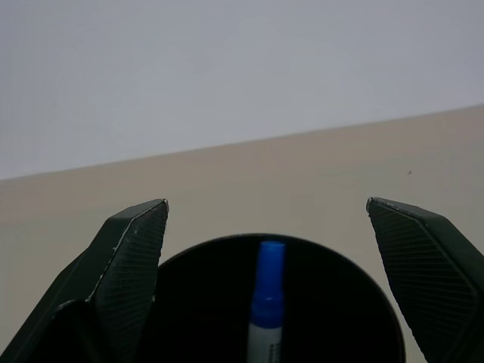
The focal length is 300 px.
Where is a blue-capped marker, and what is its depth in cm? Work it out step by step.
Pixel: (268, 298)
Opposite edges: (252, 301), (283, 304)
Size in pixels = sqrt((283 - 252)^2 + (304 - 301)^2) = 31 px
Physical size ≈ 1.4 cm
Distance = focal length * physical size / size in pixels = 300 * 1.4 / 31 = 13.5 cm
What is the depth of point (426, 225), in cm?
7.2
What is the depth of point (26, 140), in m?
0.567
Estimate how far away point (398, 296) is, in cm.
8.2
